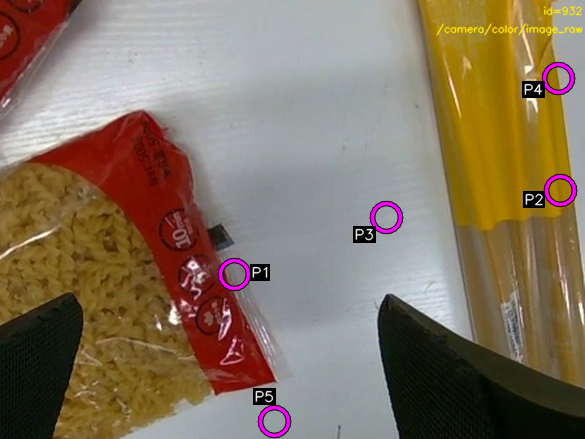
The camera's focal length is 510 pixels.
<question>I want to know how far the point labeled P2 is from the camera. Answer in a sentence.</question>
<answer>From the look of it, the point labeled P2 is 30.6 centimeters from the camera.</answer>
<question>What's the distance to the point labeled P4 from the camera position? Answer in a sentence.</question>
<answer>The camera is separated from the point labeled P4 by 30.4 centimeters.</answer>
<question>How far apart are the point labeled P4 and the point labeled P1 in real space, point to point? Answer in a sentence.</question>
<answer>The vector from the point labeled P4 to the point labeled P1 has a length of 21.6 centimeters.</answer>
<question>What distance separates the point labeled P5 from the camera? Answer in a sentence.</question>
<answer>The scene depth at the point labeled P5 is 32.9 centimeters.</answer>
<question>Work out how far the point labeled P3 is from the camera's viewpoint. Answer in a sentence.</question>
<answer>Along the camera's viewing axis, the point labeled P3 is 32.2 centimeters out.</answer>
